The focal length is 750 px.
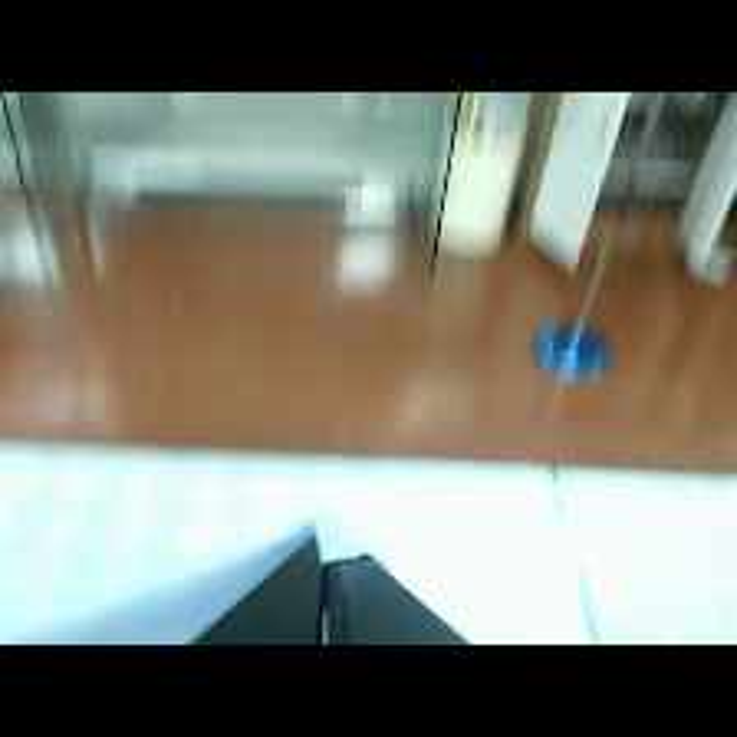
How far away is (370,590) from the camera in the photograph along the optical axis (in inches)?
6.16

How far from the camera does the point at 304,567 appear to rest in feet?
0.558
